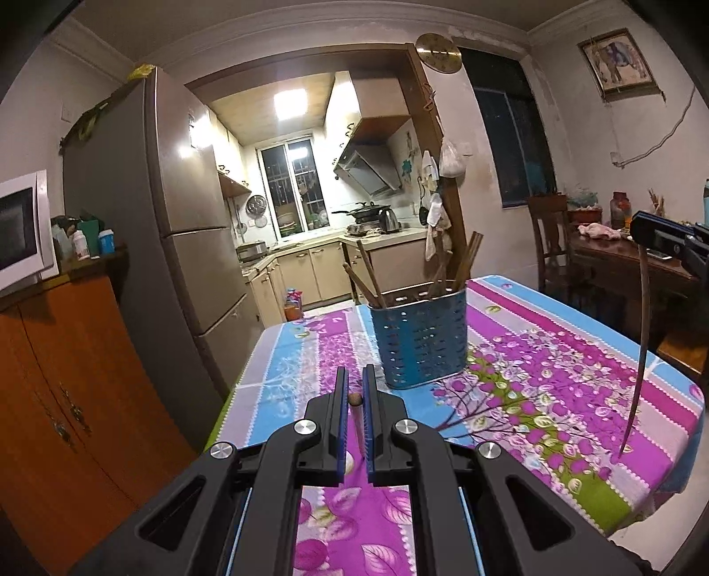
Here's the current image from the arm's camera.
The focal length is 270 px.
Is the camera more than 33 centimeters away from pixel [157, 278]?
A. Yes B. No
A. Yes

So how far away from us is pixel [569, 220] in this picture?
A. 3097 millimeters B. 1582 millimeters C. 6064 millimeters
B. 1582 millimeters

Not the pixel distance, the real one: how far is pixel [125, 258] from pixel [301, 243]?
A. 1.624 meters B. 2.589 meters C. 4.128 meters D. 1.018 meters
B. 2.589 meters

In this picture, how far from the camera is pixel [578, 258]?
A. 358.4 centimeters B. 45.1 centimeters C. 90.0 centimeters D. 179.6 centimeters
C. 90.0 centimeters

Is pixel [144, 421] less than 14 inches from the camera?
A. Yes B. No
B. No

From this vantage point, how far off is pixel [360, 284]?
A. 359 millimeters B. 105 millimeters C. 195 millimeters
A. 359 millimeters

